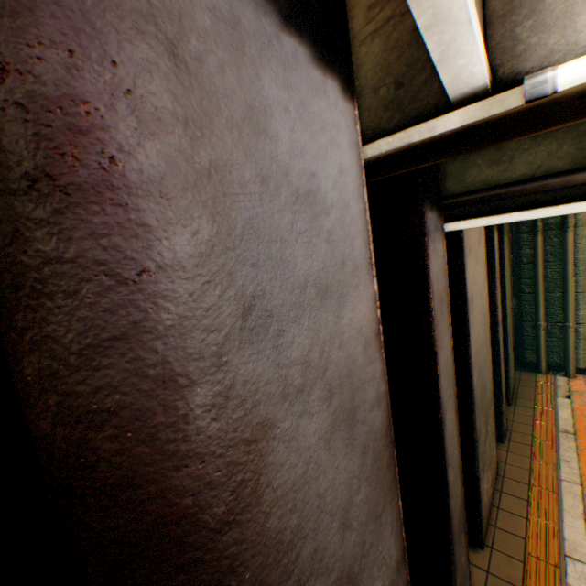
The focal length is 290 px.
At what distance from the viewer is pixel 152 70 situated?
0.69m

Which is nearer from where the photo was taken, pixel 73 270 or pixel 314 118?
pixel 73 270

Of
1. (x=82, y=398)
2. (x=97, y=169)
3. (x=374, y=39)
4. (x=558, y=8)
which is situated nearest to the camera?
(x=97, y=169)

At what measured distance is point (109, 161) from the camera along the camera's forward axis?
2.13 feet

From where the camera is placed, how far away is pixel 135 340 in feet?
2.28

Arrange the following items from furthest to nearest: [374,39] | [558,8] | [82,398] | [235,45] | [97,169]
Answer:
[374,39]
[558,8]
[235,45]
[82,398]
[97,169]

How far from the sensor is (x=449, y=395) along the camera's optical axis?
2633mm

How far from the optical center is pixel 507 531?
399cm

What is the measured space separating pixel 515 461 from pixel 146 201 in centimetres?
685

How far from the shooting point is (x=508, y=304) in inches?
267

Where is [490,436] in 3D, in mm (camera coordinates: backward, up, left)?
(-4465, -2184, -3007)

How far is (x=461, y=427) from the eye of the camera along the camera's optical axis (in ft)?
12.0

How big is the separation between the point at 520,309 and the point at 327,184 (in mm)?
9196

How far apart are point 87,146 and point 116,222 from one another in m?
0.17

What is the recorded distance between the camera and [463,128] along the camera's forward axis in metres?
1.32

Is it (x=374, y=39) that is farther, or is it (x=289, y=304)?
(x=374, y=39)

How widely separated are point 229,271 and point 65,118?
1.58 ft

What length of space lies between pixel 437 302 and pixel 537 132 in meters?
1.26

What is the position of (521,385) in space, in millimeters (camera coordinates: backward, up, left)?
(-7316, -2321, -5705)

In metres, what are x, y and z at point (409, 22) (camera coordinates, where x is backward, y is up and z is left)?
(-1.45, 1.34, -0.58)

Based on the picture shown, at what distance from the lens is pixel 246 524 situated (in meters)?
0.88

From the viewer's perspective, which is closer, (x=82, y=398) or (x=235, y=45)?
(x=82, y=398)

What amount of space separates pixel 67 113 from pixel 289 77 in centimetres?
76
